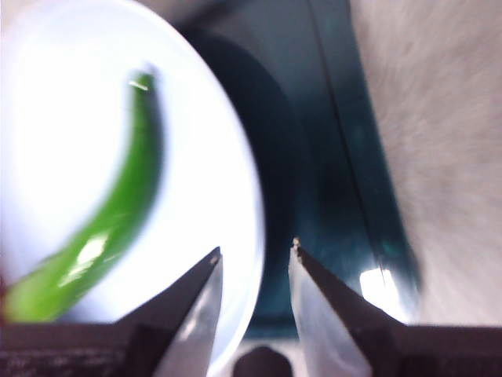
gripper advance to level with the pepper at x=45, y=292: 60 mm
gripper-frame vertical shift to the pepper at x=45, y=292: down by 55 mm
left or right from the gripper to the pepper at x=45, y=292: left
